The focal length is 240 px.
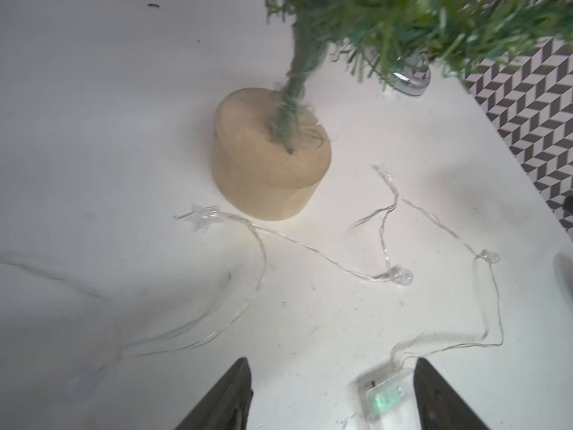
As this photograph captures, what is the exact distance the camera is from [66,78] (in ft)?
0.781

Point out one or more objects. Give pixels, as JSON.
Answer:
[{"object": "string light", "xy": [403, 276]}]

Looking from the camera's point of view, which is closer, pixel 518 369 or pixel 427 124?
pixel 518 369

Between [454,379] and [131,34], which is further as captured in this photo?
[131,34]

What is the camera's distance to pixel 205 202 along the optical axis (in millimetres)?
224

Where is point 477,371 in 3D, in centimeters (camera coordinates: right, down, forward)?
(20.7, 16.0, 23.1)

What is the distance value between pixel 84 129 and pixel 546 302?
60.5cm

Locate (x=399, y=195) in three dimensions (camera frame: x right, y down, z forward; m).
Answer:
(0.157, -0.025, 0.316)

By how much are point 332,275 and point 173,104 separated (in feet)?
0.738

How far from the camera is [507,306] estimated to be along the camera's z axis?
28.8 centimetres

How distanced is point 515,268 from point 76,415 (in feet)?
1.665

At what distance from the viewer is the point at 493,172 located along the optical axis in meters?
0.442

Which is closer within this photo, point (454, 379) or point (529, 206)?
point (454, 379)

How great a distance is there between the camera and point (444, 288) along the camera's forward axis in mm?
268

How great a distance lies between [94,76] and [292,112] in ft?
0.664

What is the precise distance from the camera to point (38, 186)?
0.192 meters

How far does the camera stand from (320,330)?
0.666ft

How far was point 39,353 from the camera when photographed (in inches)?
5.96
